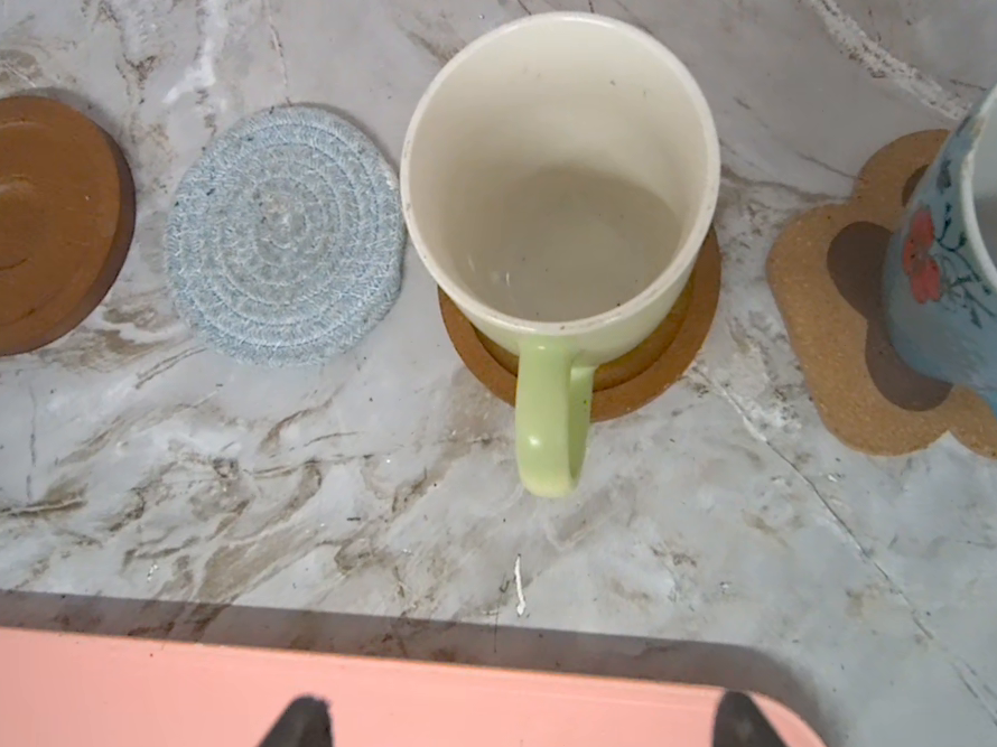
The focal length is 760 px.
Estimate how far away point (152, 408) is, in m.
0.310
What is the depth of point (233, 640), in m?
0.286
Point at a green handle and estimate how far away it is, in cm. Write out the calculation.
Location: (555, 383)
Endpoints: (547, 496), (558, 339)
Apparent span = √((558 - 547)² + (496 - 339)²) = 157 px
Real span ≈ 3.8 cm
Depth = focal length × real span / apparent span = 760 × 3.8 / 157 = 18.4 cm
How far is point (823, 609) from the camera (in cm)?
26.4
